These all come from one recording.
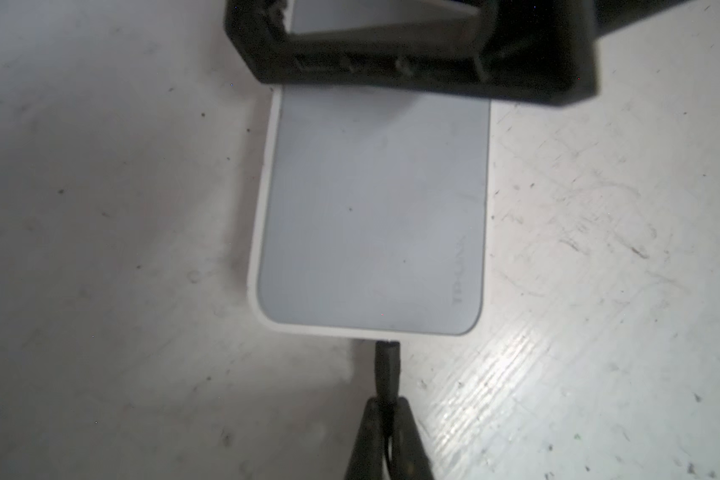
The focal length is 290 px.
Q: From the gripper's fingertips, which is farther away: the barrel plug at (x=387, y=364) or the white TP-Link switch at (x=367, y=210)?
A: the white TP-Link switch
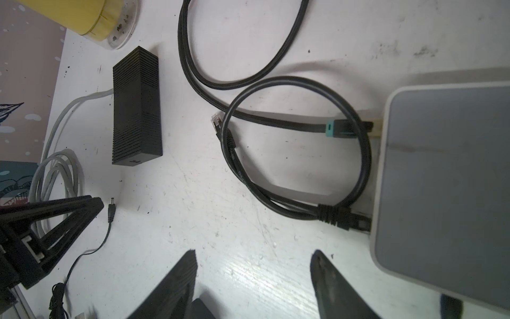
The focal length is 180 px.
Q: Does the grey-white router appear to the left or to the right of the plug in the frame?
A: right
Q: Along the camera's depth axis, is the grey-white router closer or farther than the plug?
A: closer
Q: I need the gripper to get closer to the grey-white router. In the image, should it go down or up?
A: up
